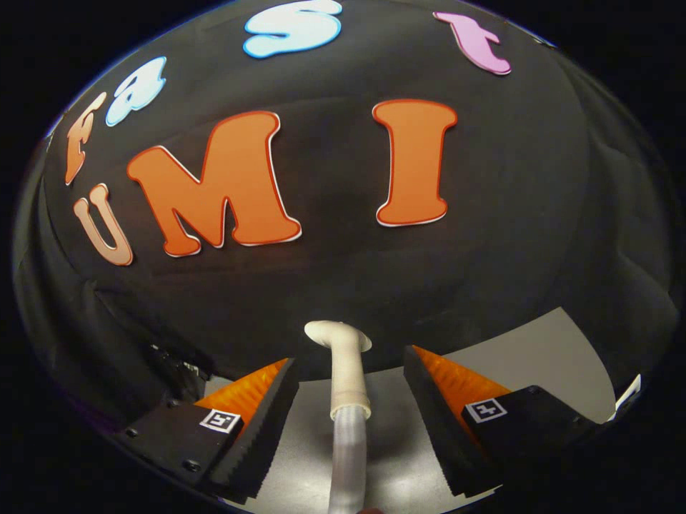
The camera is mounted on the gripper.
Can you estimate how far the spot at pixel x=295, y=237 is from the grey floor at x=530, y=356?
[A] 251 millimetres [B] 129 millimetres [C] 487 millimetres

[C]

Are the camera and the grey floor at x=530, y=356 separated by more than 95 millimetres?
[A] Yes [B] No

[A]

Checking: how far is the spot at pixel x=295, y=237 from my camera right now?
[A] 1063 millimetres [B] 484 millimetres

[B]

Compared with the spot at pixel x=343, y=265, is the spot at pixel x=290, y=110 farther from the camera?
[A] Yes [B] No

[B]

